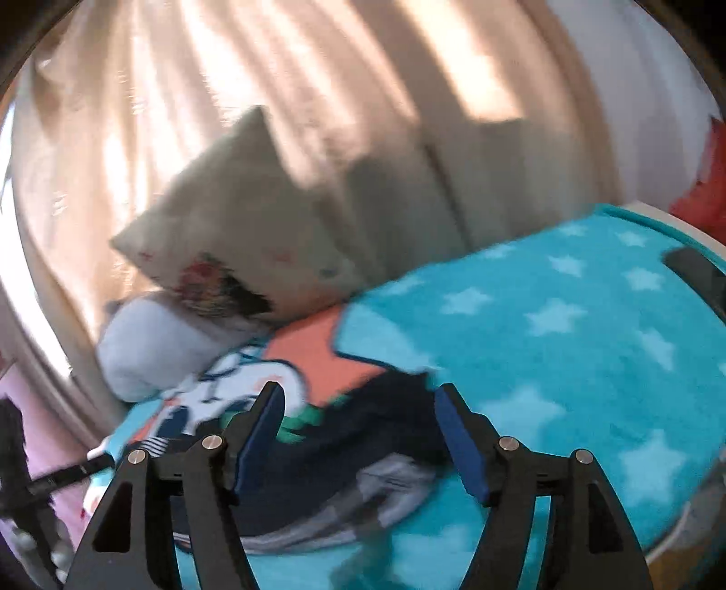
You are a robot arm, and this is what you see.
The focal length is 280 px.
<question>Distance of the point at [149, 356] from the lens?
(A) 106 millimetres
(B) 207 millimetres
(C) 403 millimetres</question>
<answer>C</answer>
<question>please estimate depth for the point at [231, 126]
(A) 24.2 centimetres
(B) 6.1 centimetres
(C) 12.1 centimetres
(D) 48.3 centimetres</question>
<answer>A</answer>
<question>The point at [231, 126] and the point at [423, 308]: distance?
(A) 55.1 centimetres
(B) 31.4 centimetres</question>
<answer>B</answer>
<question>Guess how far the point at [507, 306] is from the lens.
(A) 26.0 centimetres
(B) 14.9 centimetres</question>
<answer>A</answer>
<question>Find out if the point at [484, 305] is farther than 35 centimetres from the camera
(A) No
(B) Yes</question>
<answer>A</answer>
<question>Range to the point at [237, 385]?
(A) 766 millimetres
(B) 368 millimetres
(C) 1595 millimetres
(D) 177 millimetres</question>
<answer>B</answer>
